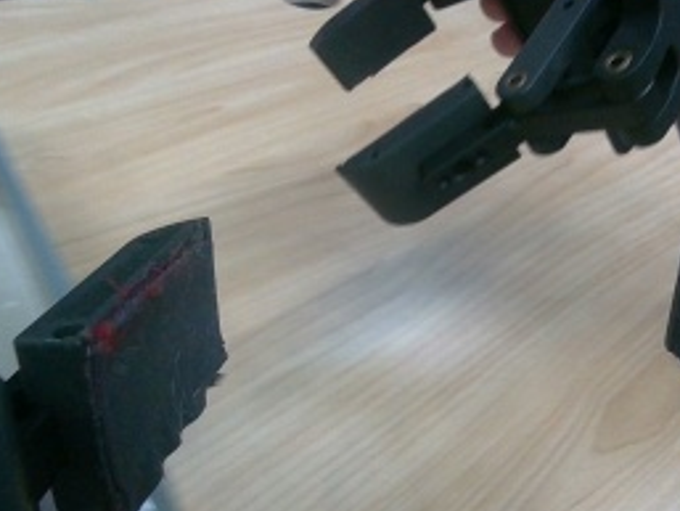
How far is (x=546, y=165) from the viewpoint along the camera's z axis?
346 millimetres

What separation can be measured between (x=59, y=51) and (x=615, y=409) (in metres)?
0.394

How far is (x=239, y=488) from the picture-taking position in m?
0.211

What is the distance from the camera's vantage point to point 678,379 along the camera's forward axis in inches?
9.86

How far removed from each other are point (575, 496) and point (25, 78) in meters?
0.381

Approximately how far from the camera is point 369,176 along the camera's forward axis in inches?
5.24

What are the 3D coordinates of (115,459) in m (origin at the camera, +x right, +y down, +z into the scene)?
(-0.025, 0.023, 0.068)

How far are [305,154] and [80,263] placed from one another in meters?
0.133

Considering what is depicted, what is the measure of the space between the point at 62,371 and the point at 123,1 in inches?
17.73

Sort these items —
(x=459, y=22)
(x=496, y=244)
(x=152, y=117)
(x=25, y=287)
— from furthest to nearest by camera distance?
(x=459, y=22), (x=152, y=117), (x=496, y=244), (x=25, y=287)

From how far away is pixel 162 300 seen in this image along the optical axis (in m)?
0.078

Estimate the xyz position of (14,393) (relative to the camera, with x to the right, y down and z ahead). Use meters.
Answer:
(-0.035, 0.015, 0.066)

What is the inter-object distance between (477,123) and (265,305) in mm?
159

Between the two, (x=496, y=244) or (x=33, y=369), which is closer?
(x=33, y=369)

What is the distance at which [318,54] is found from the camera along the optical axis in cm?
20.0

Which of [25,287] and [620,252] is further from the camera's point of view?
[620,252]

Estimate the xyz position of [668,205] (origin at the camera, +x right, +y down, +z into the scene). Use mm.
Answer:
(199, -30, 330)

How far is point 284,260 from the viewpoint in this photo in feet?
0.926

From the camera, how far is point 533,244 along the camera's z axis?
301 mm

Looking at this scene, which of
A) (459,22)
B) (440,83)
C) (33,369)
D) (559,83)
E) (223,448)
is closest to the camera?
(33,369)

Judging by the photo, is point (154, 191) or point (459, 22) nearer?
point (154, 191)

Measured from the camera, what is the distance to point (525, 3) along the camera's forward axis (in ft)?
0.618

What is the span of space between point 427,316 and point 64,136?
0.742 ft
